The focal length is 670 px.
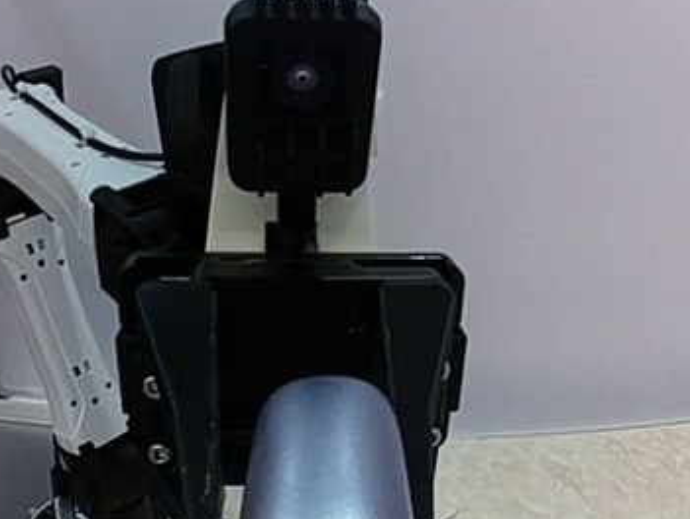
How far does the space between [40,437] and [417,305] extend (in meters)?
0.70

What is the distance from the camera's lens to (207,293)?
0.559ft

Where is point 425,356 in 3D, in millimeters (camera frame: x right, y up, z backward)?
(19, -23, -156)

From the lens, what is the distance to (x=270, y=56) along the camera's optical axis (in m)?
0.14

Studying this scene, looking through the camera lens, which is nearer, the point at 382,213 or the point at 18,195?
the point at 18,195

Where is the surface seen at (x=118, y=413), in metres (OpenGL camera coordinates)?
(-0.185, -0.129, -0.524)

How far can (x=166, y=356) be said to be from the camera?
0.15 m

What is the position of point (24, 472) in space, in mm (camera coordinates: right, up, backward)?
(-356, -246, -672)

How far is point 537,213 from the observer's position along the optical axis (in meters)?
0.69

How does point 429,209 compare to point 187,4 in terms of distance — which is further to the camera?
point 429,209

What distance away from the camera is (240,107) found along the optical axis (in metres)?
0.15

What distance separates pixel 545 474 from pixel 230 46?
669 millimetres

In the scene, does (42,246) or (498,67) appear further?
(498,67)

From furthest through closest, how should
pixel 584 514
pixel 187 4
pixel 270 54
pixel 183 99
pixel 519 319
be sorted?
pixel 519 319, pixel 584 514, pixel 187 4, pixel 183 99, pixel 270 54

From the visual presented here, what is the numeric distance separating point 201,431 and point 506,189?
582mm

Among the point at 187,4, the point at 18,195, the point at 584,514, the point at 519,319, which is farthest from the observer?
the point at 519,319

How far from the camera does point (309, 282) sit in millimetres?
176

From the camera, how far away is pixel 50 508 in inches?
24.81

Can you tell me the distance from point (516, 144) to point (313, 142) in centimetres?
53.1

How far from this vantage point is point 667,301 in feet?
2.41

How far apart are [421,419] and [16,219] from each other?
0.42 metres

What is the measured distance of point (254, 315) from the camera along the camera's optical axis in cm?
17.8

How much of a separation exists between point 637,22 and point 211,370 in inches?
23.82
